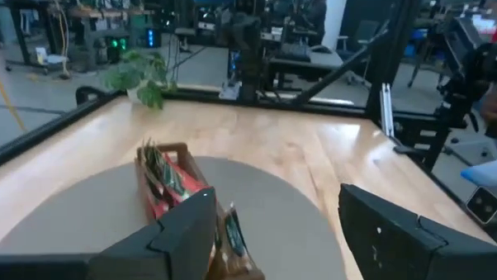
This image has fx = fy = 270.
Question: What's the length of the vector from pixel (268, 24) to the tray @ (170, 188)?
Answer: They're about 406 mm apart.

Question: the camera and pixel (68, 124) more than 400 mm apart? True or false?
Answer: true

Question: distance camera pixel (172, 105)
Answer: That's 727 mm.

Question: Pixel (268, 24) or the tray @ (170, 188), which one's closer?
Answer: The tray @ (170, 188), it seems.

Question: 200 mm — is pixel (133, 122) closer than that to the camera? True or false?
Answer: false

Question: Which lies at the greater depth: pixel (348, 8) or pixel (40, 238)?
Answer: That would be pixel (348, 8).

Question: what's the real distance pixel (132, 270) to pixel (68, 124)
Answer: That's roughly 629 mm.

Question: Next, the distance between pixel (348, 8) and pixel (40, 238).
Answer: Estimated: 5298 mm.

